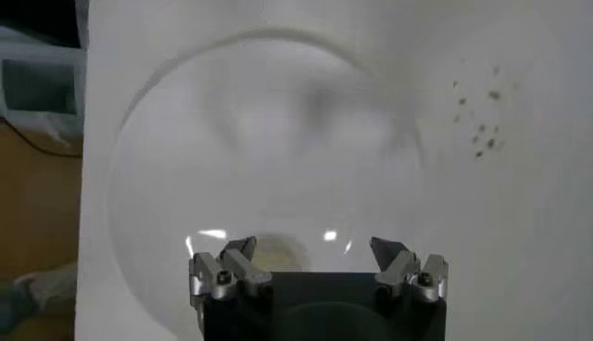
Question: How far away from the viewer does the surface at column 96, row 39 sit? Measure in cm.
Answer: I'd say 31 cm.

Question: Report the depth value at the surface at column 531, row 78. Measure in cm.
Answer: It's about 36 cm away.

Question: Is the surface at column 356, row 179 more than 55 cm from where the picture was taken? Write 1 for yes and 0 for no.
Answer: 0

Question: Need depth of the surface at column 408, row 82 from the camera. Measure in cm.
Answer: It's roughly 34 cm from the lens.

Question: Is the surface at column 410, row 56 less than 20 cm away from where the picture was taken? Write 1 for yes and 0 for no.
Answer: 0

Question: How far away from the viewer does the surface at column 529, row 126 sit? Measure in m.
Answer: That's 0.36 m.

